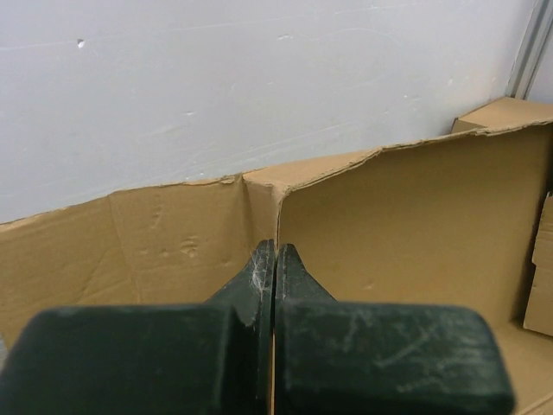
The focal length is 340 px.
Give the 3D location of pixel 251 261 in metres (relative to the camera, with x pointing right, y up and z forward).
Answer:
(-0.009, -0.018, 0.120)

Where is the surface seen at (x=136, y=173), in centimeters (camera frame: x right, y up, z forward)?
(-14.5, 3.7, 34.6)

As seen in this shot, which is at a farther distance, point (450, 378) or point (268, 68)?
point (268, 68)

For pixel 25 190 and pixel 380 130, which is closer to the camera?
pixel 25 190

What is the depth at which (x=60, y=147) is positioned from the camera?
0.299m

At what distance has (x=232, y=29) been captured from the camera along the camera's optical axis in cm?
33.0

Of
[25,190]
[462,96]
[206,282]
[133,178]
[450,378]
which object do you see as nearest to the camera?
[450,378]

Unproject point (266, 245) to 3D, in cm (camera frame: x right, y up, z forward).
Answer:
(-0.4, -1.5, 13.8)

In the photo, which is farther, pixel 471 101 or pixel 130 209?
pixel 471 101

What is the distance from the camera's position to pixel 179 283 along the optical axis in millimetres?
190

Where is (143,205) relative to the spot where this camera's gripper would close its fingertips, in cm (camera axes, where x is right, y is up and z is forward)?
(-6.6, 1.9, 2.3)

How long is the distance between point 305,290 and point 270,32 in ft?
1.089

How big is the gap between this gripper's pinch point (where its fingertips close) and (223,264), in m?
0.051

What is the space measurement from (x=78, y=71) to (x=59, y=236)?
189 millimetres

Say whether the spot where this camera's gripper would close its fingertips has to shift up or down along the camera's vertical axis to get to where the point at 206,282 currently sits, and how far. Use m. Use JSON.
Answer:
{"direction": "down", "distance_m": 0.025}

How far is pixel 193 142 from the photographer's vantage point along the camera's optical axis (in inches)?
14.29

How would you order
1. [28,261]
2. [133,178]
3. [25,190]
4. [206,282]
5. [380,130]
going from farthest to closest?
1. [380,130]
2. [133,178]
3. [25,190]
4. [206,282]
5. [28,261]

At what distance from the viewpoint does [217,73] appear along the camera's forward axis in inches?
13.48

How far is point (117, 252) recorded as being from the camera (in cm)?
17.6

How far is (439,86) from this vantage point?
53.3 centimetres

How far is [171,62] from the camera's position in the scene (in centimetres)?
31.5

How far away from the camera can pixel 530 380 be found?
25.2 centimetres

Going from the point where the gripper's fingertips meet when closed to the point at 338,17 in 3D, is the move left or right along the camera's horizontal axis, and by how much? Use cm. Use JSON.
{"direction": "right", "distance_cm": 7.2}

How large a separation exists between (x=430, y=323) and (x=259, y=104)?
0.375m

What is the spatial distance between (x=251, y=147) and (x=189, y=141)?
0.077m

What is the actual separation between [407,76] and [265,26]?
24.5 cm

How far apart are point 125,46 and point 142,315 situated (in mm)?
320
